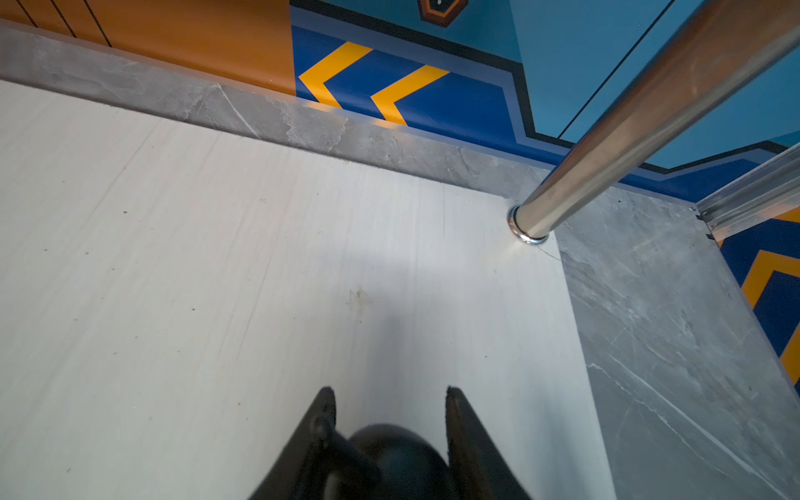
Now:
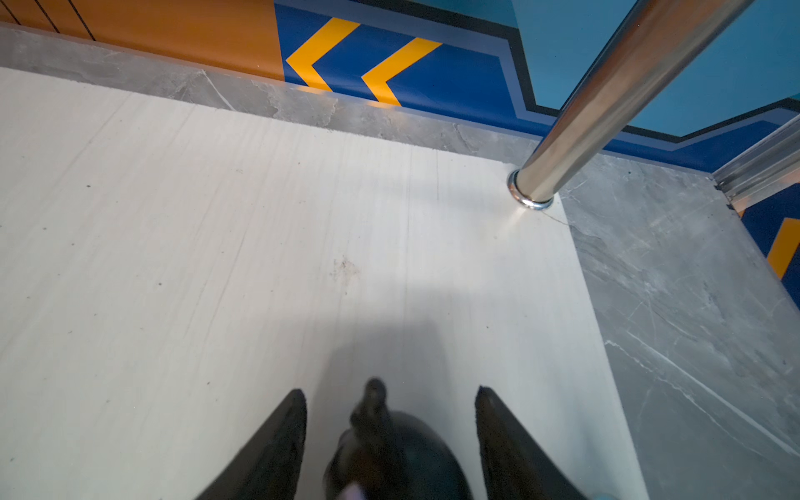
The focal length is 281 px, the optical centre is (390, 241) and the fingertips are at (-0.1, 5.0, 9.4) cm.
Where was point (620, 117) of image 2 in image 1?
[619, 170]
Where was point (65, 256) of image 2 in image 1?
[106, 280]
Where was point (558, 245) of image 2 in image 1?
[552, 279]
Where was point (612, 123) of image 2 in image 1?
[609, 175]
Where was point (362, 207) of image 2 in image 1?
[375, 239]
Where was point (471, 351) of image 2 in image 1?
[471, 379]
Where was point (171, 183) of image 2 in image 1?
[200, 211]
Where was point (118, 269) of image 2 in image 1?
[155, 294]
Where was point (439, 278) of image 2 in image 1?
[443, 309]
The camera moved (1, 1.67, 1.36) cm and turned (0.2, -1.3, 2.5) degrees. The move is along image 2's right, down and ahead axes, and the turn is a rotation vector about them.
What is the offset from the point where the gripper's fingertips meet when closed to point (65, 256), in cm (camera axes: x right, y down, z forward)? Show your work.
Match in image 1: (106, 280)
Lens distortion: small
Corrected for the turn = (106, 280) rotated by (-0.2, 1.3, -2.5) degrees = (120, 292)
Disparity in x = 120 - 65 = 55 px
Pixels from centre = 120 - 390 = -270 px
Depth = (focal length · move right - pixels from centre · move ahead) / disparity = (281 · 1 - (-270) · 1.36) / 55 = (281 - (-367.2)) / 55 = 648.2 / 55 = 11.8 cm
Right of the camera = (x - centre x) · depth / focal length = (65 - 390) · 11.8 / 281 = -13.6 cm
Down from the camera = (y - centre y) · depth / focal length = (256 - 241) · 11.8 / 281 = 0.6 cm
From the fingertips = (right, down, depth) - fingertips = (-13.6, 0.6, 11.8) - (-0.1, 5.0, 9.4) = (-13.5, -4.4, 2.4) cm
Between the fingers? no
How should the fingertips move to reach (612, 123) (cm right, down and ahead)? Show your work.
Match in image 1: (609, 175)
Lens distortion: small
Corrected for the turn = (609, 175) rotated by (-0.2, 1.3, -2.5) degrees = (616, 165)
Disparity in y = 165 - 123 = 42 px
Pixels from centre = 165 - 241 = -76 px
Depth = (focal length · move down - pixels from centre · move ahead) / disparity = (281 · 1.67 - (-76) · 1.36) / 42 = (469.27 - (-103.36)) / 42 = 572.63 / 42 = 13.6 cm
Right of the camera ≈ 10.8 cm
Down from the camera ≈ -5.4 cm
From the fingertips = (right, down, depth) - fingertips = (10.8, -5.4, 13.6) - (-0.1, 5.0, 9.4) = (10.9, -10.4, 4.2) cm
Between the fingers? no
